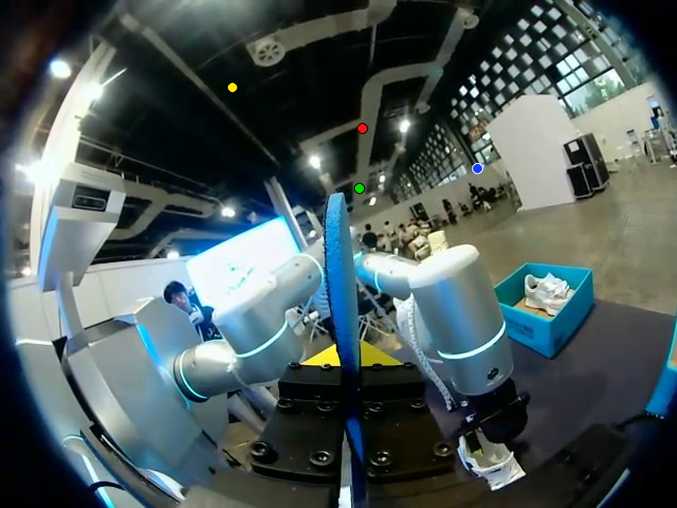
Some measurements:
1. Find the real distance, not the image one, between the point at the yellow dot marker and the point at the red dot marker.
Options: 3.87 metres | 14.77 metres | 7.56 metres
3.87 metres
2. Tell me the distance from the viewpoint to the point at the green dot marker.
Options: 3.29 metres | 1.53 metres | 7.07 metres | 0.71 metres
7.07 metres
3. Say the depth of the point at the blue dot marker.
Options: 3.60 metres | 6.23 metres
6.23 metres
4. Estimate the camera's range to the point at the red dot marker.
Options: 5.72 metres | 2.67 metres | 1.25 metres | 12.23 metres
5.72 metres
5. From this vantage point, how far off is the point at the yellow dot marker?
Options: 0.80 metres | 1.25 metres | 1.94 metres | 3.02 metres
3.02 metres
